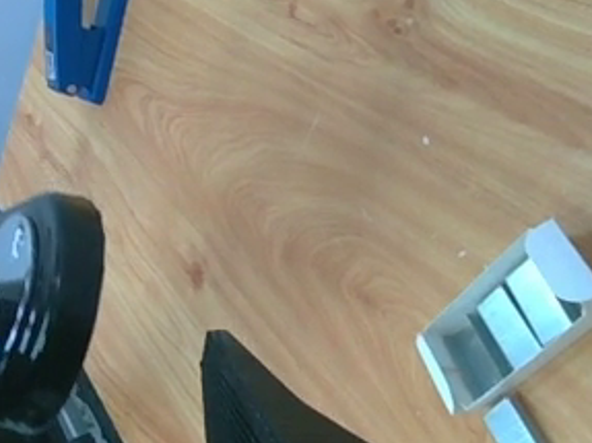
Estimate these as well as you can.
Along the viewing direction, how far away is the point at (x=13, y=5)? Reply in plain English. Looks like 748 millimeters.
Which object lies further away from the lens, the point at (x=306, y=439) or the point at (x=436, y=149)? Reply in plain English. The point at (x=436, y=149), by depth.
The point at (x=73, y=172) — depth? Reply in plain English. It's about 610 millimeters away.
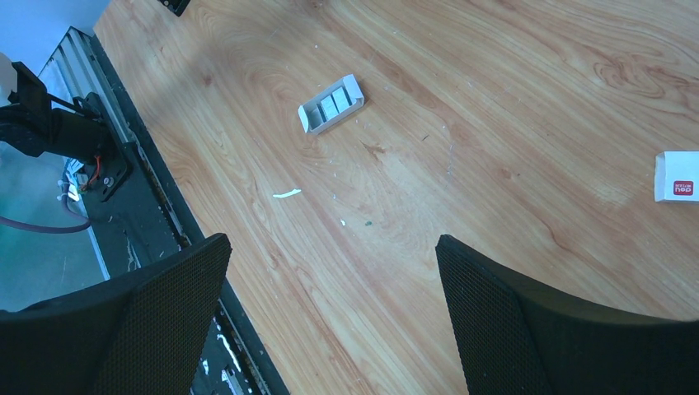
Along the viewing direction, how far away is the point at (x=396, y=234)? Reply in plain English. Looks like 296 millimeters.
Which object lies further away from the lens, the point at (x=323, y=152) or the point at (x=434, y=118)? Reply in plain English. The point at (x=323, y=152), by depth.
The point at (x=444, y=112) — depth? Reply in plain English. It's about 298 millimeters away.
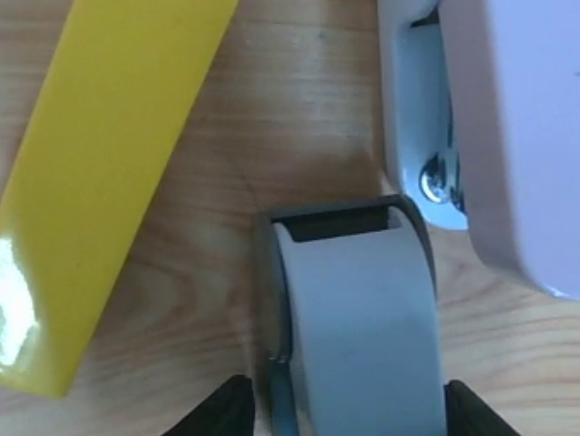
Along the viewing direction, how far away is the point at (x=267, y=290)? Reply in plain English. Looks like 132 millimeters.
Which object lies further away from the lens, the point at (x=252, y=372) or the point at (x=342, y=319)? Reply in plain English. The point at (x=252, y=372), by depth.
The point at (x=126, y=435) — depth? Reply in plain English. It's about 149 millimeters away.
